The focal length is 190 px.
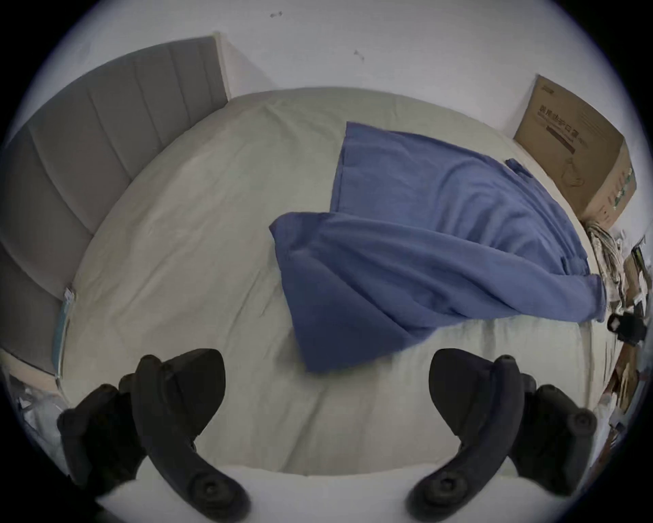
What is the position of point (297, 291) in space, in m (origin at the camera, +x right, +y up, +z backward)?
(-0.024, -0.023, -0.151)

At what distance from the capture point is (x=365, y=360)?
0.125 m

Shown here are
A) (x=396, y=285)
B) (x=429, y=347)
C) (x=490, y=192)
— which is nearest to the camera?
(x=429, y=347)

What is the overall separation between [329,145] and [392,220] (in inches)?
6.93

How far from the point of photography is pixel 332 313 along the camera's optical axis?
0.143m

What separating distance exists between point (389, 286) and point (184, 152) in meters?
0.483

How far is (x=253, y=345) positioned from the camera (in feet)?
0.428

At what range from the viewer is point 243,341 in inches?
5.17

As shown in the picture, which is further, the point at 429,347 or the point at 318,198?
the point at 318,198

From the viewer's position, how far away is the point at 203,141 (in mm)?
324

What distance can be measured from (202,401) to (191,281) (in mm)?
135

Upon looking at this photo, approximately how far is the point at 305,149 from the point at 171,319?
283 mm

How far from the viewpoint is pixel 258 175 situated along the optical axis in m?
0.232

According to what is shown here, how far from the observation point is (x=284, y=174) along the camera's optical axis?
0.231 metres

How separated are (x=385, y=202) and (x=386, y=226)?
0.045 metres

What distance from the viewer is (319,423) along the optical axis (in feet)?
0.339

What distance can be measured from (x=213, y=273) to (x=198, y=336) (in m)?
0.059

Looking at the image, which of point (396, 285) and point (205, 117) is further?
point (205, 117)

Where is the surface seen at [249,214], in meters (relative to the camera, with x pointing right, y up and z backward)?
(-0.084, 0.052, -0.195)

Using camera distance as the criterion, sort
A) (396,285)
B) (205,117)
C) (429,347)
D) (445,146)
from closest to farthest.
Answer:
(429,347) → (396,285) → (445,146) → (205,117)

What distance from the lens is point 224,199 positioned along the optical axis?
210 millimetres

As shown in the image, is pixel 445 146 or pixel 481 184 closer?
pixel 481 184

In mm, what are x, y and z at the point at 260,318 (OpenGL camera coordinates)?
(-51, -43, -141)
